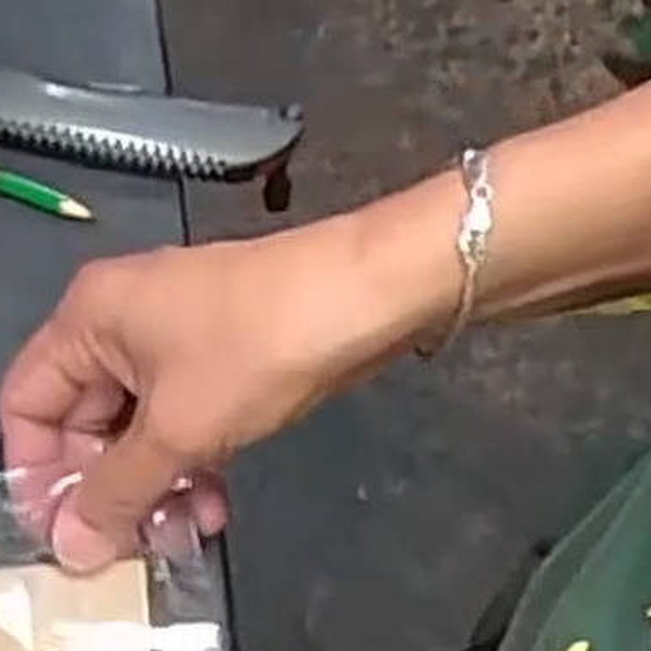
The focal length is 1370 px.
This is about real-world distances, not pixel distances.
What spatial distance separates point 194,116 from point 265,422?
0.186 metres

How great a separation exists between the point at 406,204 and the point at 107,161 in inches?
6.80

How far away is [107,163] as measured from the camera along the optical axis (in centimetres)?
52.9

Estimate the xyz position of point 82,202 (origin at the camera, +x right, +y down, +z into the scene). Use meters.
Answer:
(-0.092, -0.047, 0.517)

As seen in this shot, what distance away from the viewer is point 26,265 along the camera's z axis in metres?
0.500

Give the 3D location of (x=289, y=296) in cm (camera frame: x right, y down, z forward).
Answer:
(-1.1, -0.8, 39.1)

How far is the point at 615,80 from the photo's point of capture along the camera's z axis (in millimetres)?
1920

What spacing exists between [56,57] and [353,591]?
93.0cm

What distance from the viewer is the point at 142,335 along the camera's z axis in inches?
15.66

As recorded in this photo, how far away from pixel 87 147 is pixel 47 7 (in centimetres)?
9.5

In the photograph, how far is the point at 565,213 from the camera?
383 millimetres

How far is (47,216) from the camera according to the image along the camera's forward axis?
514 mm

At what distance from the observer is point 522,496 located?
1444 millimetres

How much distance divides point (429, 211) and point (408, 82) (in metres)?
1.475

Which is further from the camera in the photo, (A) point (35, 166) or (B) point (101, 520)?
(A) point (35, 166)

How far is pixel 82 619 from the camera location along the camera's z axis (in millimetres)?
414

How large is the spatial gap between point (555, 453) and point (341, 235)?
1.082 m

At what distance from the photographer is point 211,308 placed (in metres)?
0.394

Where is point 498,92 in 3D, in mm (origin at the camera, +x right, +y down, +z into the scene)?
(224, -305, 1849)
